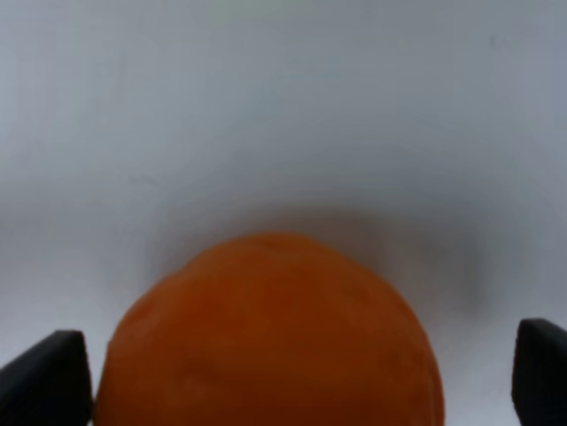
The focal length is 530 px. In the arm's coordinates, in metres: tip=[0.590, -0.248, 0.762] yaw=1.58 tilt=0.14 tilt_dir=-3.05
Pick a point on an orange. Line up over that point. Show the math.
Orange: at (272, 332)
Going straight down, the gripper lands at: (300, 306)
Offset right in the picture ≈ -0.006 m
Offset up in the picture ≈ 0.016 m, ignoring height (the point only appears below the landing spot because of the viewpoint)
Picture right, in the arm's axes = (cos(yaw), sin(yaw)) = (cos(1.58), sin(1.58)) = (-0.009, 1.000)
Picture up, in the arm's axes = (-sin(yaw), cos(yaw)) = (-1.000, -0.009)
Move = offset right × picture right + offset up × picture up = -0.006 × (-0.009, 1.000) + 0.016 × (-1.000, -0.009) = (-0.016, -0.006) m
Goal = tip + move = (0.590, -0.248) + (-0.016, -0.006) = (0.574, -0.254) m
Length of the move = √((-0.016)² + (-0.006)²) = 0.017 m
Lined up before the move (within 0.02 m)? 0.017 < 0.02, so yes
